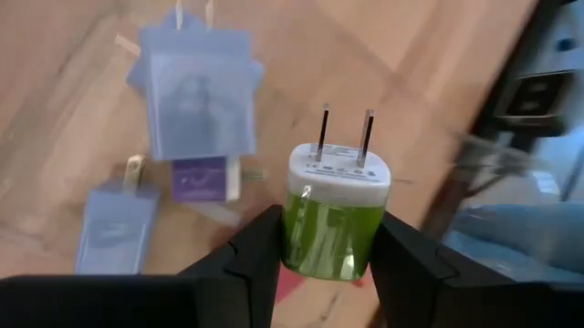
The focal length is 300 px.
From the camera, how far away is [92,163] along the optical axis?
0.540 feet

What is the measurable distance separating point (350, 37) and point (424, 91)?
0.079 meters

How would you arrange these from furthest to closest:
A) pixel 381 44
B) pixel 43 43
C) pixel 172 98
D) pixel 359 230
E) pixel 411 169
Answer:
pixel 411 169 → pixel 381 44 → pixel 43 43 → pixel 172 98 → pixel 359 230

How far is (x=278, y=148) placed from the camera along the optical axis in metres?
0.202

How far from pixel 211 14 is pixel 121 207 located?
0.126 metres

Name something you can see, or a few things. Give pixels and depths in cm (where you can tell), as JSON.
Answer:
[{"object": "prongs", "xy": [366, 139]}, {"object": "green charger plug", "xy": [330, 223], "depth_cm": 8.2}]

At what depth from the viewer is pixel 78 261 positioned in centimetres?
12.2

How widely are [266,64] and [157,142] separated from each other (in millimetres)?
100

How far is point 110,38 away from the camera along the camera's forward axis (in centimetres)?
16.3

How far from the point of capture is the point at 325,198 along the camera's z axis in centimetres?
8.1

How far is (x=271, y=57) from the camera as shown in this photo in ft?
0.642

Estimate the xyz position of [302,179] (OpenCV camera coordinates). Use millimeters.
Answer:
(2, 4, 82)

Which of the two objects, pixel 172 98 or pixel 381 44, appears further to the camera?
pixel 381 44

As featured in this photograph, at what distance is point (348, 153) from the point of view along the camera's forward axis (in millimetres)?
95

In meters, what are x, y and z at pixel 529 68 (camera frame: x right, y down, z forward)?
(0.224, -0.094, 0.278)

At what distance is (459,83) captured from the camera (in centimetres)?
25.7

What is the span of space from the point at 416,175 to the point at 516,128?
0.297 ft

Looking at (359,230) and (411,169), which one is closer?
(359,230)
